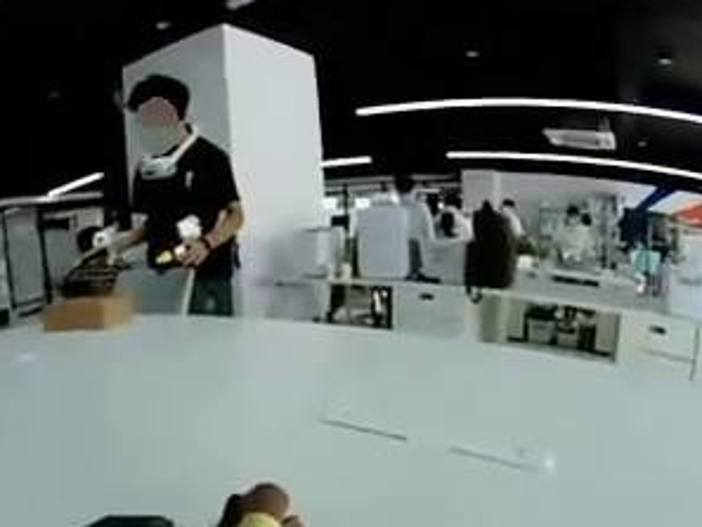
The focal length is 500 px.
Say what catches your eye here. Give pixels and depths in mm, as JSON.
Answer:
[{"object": "small cardboard box", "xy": [91, 313], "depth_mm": 1356}, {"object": "pale flat strip", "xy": [436, 438], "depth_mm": 568}, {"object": "big white table", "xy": [596, 523], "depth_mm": 376}, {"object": "black shirt", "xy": [178, 204], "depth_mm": 1741}]

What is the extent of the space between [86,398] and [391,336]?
2.261ft

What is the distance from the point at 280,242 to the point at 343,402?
2.772m

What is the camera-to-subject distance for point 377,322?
2898 mm

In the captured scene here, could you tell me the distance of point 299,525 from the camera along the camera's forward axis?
254 mm

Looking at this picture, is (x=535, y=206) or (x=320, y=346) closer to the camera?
(x=320, y=346)

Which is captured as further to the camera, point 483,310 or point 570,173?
point 570,173

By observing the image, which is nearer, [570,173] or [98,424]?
[98,424]

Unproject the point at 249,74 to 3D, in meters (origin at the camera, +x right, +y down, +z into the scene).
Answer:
(-0.620, -1.367, 3.314)

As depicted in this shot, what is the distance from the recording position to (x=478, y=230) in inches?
97.84

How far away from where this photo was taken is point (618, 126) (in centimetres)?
541.4

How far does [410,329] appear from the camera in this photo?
2572mm

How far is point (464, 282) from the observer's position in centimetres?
252.6

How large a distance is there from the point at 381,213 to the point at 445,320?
67.0 centimetres

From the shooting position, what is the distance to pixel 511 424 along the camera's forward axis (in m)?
0.618

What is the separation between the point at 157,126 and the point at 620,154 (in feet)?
18.764

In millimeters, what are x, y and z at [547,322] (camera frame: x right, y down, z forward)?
(1978, 463, 4768)

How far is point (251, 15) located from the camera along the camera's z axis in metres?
3.319
